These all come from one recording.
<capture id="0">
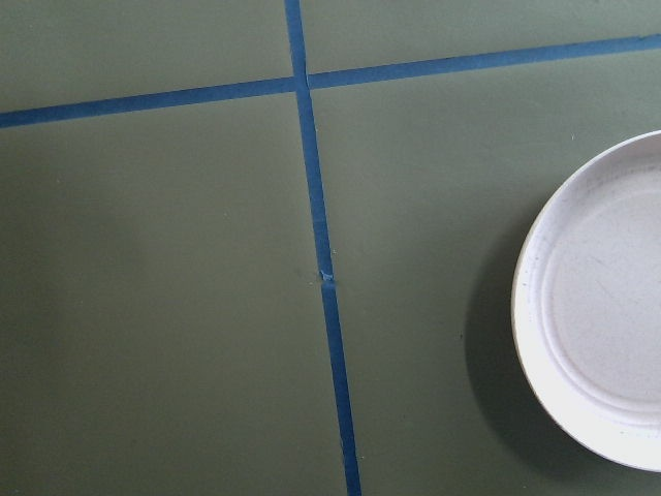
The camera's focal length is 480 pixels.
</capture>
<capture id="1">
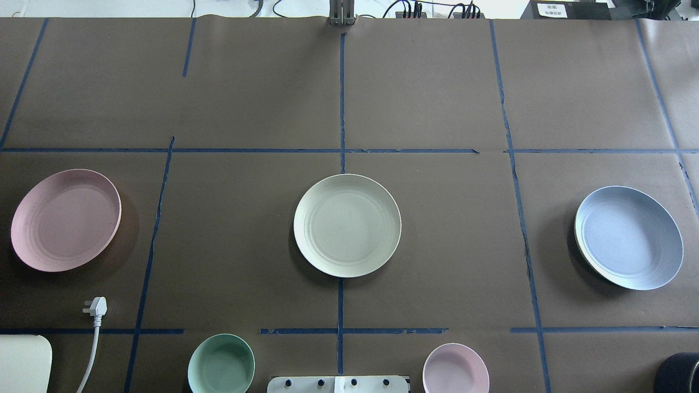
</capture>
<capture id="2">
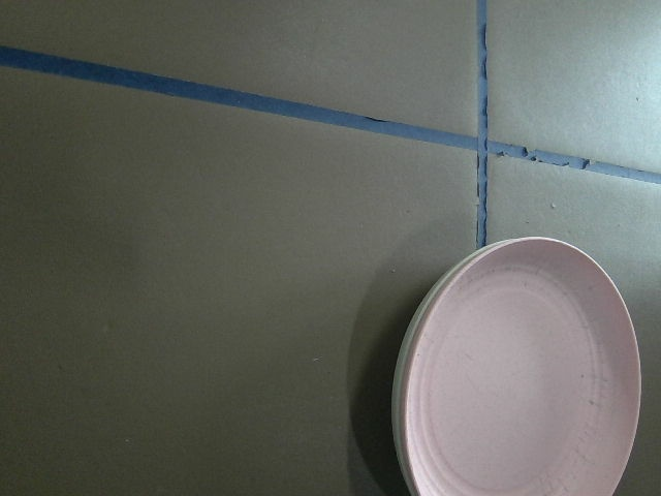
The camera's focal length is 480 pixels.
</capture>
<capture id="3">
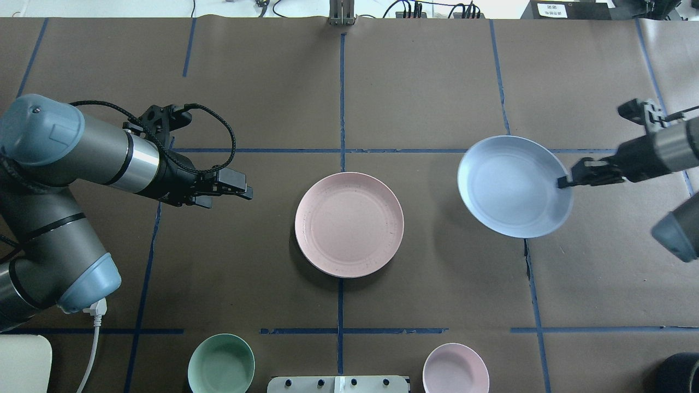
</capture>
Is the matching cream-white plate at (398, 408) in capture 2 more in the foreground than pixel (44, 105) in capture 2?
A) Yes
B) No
B)
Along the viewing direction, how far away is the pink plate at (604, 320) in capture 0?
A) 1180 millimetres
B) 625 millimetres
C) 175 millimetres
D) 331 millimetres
D)
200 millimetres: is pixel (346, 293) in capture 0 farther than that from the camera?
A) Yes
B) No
A)
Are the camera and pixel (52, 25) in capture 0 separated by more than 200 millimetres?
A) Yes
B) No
A)
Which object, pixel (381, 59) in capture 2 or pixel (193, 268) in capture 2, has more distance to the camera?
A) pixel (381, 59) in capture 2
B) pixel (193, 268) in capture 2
A)
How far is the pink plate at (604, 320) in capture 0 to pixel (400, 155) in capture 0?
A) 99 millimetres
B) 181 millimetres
B)
